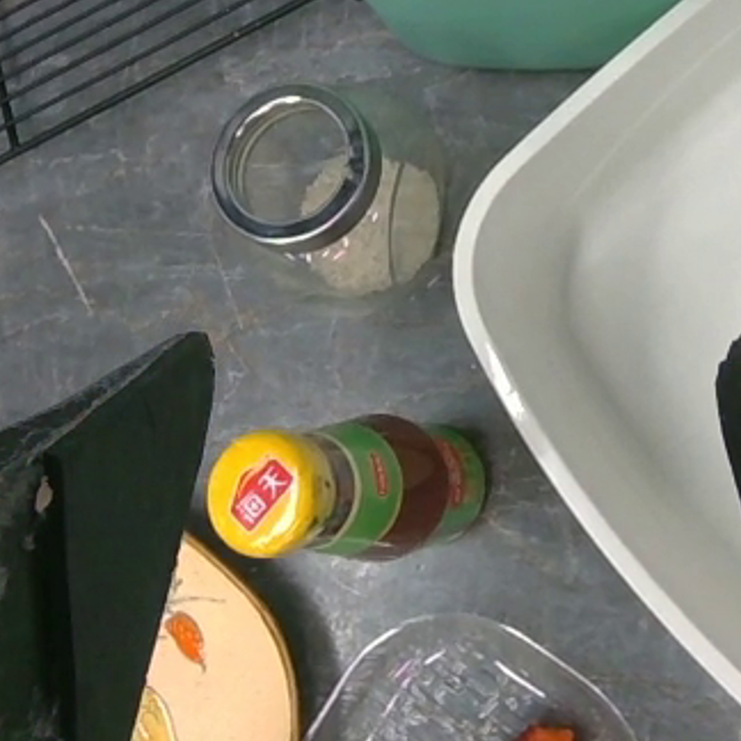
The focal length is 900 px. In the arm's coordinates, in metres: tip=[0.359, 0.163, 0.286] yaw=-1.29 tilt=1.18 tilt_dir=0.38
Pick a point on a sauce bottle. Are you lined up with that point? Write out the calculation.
Sauce bottle: at (373, 485)
Where the gripper would land, going straight down: (587, 445)
Offset right in the image ≈ -0.057 m
Offset up in the image ≈ -0.017 m
Image right, in the arm's axes = (cos(yaw), sin(yaw)) = (cos(-1.29), sin(-1.29)) = (0.277, -0.961)
Image up, in the arm's axes = (-sin(yaw), cos(yaw)) = (0.961, 0.277)
Move = offset right * image right + offset up * image up = -0.057 * (0.277, -0.961) + (-0.017) * (0.961, 0.277) = (-0.032, 0.050) m
Target = tip + move = (0.359, 0.163) + (-0.032, 0.050) = (0.327, 0.213) m
Length of the move = sqrt((-0.032)^2 + 0.050^2) = 0.059 m
Lined up (within 0.02 m)? 0.059 >= 0.02, so no
